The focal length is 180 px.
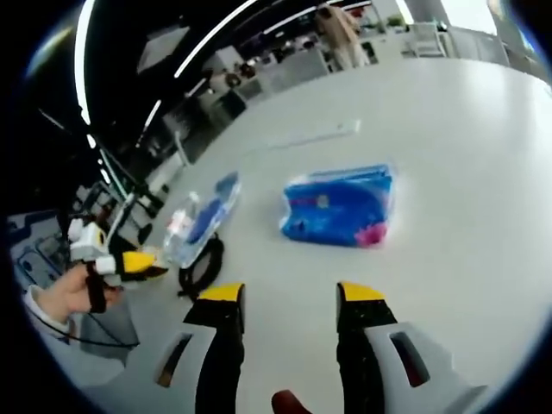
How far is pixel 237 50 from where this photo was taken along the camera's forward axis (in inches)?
105.09

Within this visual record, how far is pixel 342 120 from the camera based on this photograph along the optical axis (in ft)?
1.15

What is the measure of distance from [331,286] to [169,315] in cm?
29.5

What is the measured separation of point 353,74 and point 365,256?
71.3 centimetres

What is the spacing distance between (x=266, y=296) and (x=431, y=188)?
23.0cm

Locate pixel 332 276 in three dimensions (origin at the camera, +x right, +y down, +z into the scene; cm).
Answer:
(4.7, 7.4, 16.9)

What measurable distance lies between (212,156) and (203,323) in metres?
0.70

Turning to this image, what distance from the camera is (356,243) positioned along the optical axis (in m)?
0.17

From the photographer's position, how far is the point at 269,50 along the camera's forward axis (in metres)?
2.65

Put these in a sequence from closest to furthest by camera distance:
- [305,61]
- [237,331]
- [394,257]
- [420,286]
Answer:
1. [237,331]
2. [420,286]
3. [394,257]
4. [305,61]

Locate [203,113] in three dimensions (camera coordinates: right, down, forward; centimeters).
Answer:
(-182.3, -198.4, 344.2)

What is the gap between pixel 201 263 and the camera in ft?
0.92

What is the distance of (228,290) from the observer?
9.5 centimetres

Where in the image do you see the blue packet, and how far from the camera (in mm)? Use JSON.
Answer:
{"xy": [339, 207], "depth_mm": 203}

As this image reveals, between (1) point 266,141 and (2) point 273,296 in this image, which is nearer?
(2) point 273,296

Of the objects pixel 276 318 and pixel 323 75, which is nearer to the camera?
pixel 276 318

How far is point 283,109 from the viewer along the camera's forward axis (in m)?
0.61

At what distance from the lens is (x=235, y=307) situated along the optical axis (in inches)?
3.10
